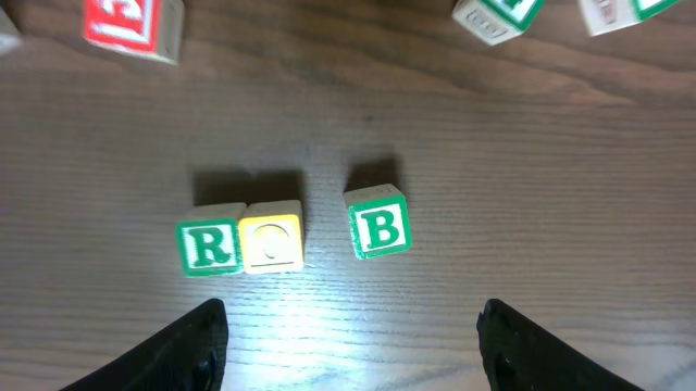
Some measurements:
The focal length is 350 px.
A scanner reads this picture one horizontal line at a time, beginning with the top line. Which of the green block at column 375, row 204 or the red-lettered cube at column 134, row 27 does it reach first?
the red-lettered cube
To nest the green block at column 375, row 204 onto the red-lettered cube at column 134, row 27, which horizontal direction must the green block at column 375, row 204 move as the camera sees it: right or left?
left
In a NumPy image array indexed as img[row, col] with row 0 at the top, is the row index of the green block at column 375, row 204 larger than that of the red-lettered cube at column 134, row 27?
yes
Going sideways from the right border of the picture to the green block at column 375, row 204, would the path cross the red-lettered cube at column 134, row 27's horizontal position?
no
